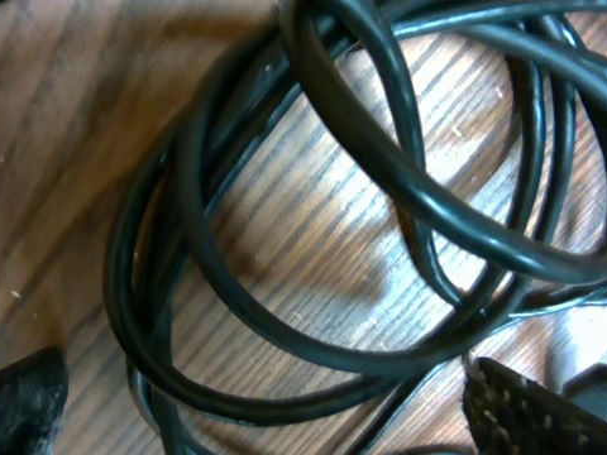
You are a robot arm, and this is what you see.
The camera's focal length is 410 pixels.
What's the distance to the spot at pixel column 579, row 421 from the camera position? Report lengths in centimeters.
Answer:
~6.9 centimeters.
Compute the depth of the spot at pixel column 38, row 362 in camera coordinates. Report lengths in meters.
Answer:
~0.080 meters.
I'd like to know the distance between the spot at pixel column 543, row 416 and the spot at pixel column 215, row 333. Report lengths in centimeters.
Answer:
~6.9 centimeters.
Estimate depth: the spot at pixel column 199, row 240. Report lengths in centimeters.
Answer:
~7.3 centimeters.
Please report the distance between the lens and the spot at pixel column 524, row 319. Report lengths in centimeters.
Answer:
~12.7 centimeters.
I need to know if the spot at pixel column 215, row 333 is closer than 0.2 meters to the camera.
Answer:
Yep.
